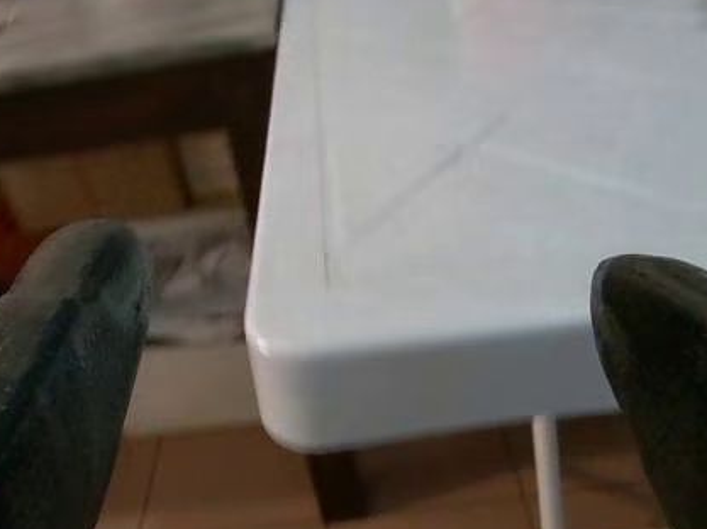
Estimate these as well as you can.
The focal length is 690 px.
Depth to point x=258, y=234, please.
27.4cm.
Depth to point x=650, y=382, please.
8.8cm.
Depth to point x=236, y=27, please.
57.9cm.
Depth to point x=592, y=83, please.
36.1cm.
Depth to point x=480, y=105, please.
35.7cm.
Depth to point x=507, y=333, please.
21.1cm.
